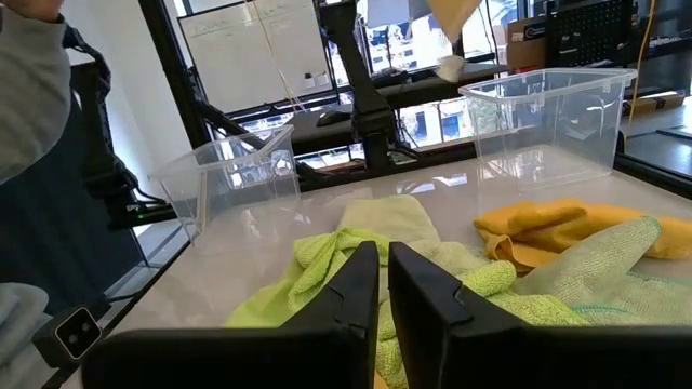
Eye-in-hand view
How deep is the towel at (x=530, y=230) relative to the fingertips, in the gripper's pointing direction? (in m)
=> 0.235 metres
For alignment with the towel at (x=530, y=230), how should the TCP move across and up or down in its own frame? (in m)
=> right 0.175 metres and down 0.106 metres
